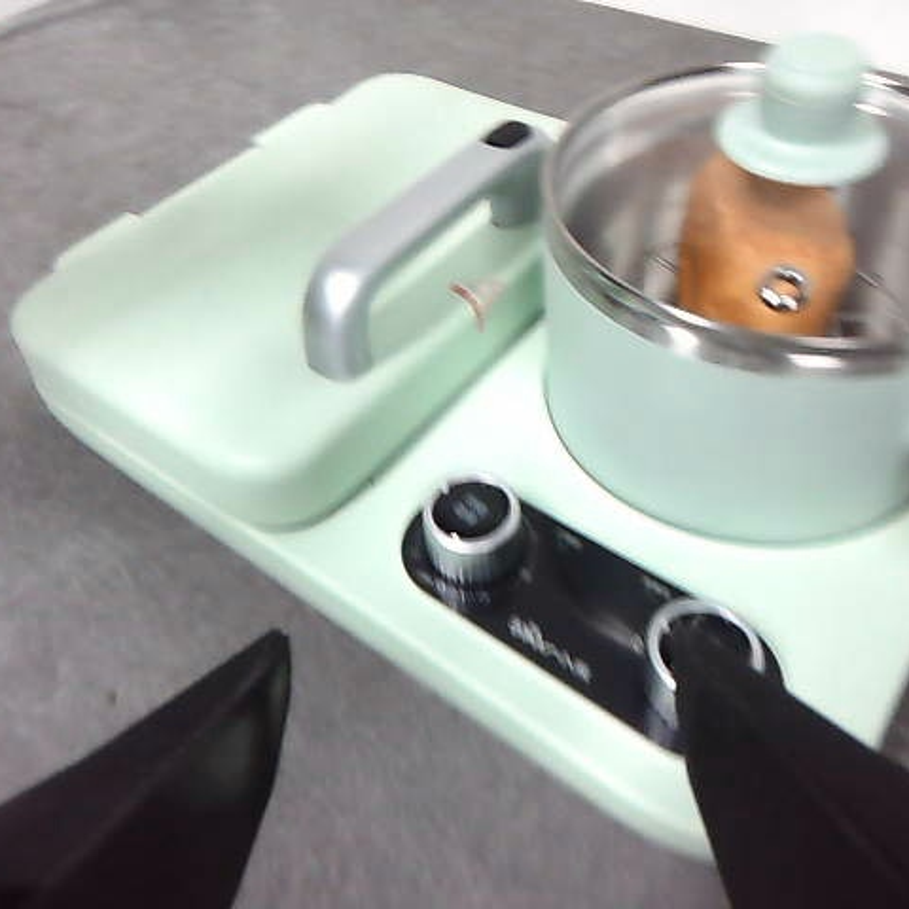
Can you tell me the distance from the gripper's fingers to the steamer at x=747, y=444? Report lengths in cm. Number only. 16.0
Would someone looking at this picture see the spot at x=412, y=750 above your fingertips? no
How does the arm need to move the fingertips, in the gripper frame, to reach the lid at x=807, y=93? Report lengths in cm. 9.3 right / 7.9 up / 15.8 forward
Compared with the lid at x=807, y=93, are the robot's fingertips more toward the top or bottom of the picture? bottom
